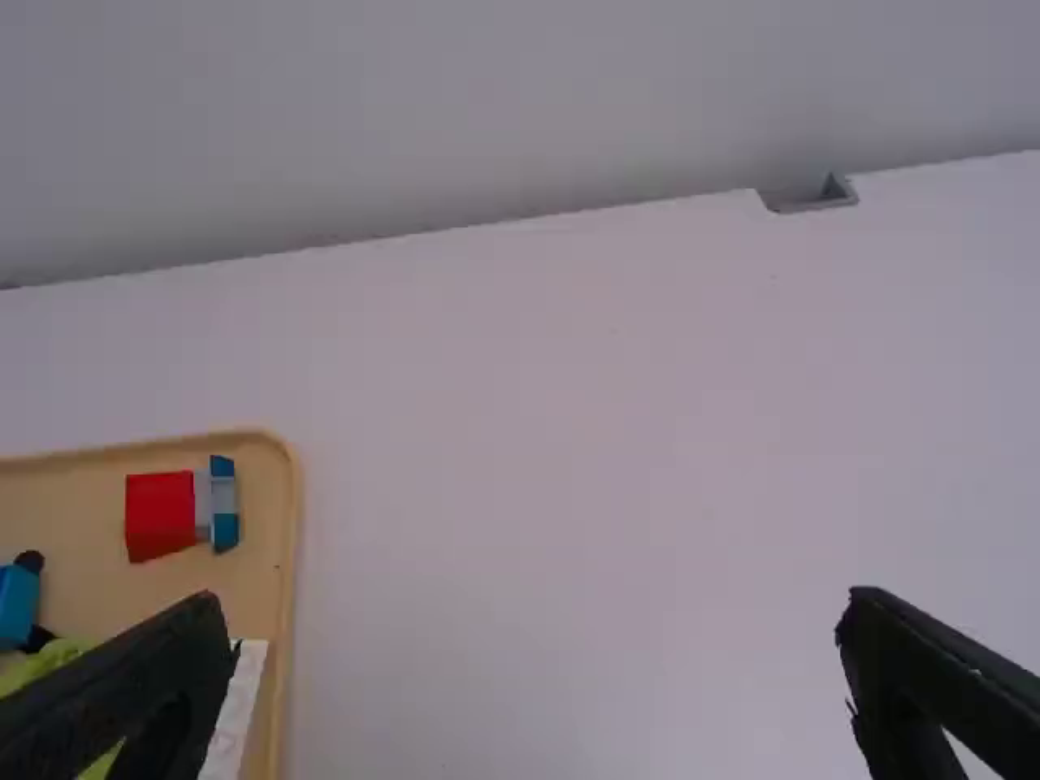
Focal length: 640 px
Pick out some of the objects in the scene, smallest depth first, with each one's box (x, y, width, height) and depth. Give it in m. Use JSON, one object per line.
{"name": "red and blue toy block", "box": [125, 455, 115, 107], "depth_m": 0.297}
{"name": "blue toy block", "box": [211, 514, 29, 40], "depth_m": 0.305}
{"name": "blue toy block", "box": [210, 455, 26, 23], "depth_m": 0.320}
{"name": "beige tray", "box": [0, 431, 301, 349], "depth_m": 0.326}

